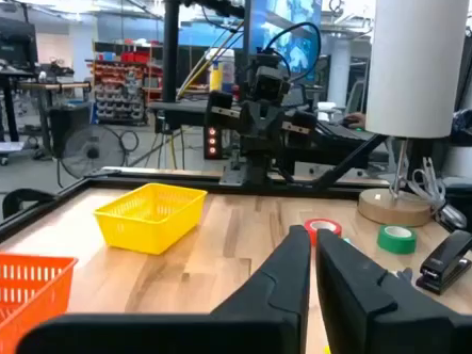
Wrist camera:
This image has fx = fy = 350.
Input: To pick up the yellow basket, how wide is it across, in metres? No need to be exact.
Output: 0.16 m
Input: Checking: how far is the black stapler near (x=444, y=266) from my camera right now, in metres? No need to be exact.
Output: 0.43 m
